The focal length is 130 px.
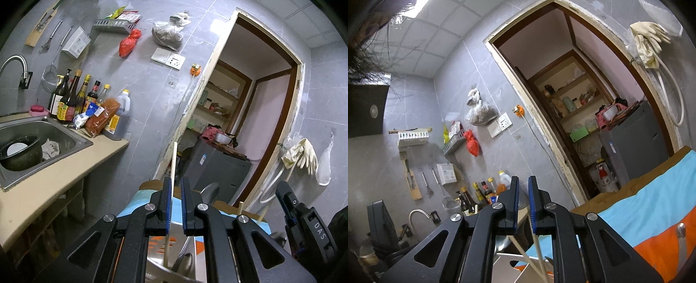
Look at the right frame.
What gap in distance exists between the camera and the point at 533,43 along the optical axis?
5.071ft

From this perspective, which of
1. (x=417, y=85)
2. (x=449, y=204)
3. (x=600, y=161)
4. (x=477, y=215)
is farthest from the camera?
(x=600, y=161)

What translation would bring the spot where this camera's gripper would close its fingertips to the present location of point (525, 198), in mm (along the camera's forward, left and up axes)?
(600, -27, -270)

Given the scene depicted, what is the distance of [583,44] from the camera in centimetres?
120.2

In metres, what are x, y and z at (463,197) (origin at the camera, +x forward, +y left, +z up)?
(0.807, 0.387, -0.356)

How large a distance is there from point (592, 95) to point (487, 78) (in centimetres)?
154.4

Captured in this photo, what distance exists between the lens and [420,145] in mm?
818

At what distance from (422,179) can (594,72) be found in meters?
2.281

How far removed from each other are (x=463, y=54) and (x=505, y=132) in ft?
2.912

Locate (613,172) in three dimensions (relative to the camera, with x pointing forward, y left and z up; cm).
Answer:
(126.2, -108.3, -31.6)

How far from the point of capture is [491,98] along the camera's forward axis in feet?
2.736

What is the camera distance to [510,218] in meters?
0.069

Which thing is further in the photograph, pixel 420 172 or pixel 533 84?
pixel 533 84

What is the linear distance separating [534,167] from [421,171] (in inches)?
30.45

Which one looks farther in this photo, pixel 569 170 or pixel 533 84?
pixel 533 84

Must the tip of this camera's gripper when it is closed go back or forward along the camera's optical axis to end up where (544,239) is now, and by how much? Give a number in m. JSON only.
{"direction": "forward", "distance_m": 0.153}

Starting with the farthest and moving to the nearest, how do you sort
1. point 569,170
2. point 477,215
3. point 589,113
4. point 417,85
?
point 589,113 > point 417,85 > point 569,170 > point 477,215

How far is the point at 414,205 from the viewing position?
0.576 meters

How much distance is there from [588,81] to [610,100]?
47.2 cm

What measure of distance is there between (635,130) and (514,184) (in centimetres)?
109.5

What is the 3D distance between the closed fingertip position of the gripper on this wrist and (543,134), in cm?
60.4

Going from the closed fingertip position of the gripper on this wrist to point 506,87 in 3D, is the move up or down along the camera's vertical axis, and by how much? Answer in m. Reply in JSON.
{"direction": "up", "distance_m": 0.397}

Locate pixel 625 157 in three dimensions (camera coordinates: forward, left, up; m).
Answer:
(0.783, -0.799, -0.095)

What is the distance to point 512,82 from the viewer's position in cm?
76.5

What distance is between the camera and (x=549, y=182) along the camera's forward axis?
28.02 inches

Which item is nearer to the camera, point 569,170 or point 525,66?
point 569,170

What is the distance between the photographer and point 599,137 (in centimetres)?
124.8
